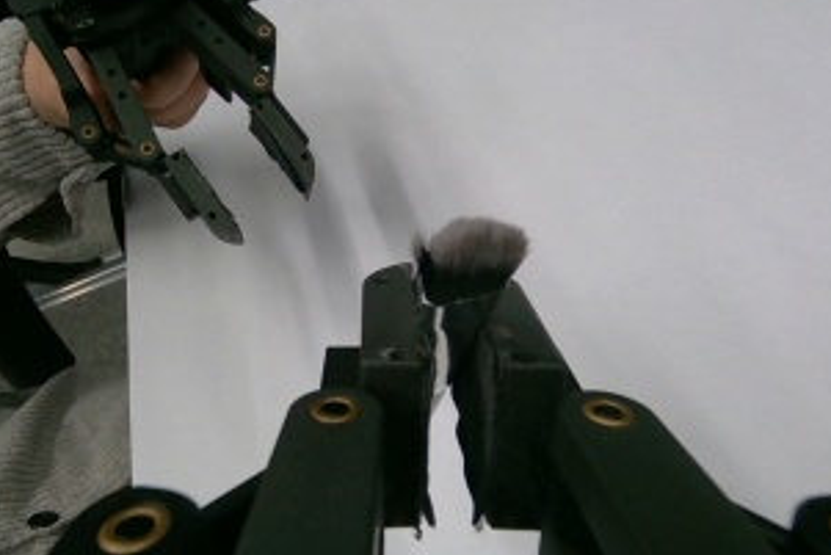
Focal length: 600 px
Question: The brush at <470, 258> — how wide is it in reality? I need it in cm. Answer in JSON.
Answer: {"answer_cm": 1.2}

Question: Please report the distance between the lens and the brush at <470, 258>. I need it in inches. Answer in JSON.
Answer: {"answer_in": 3.5}

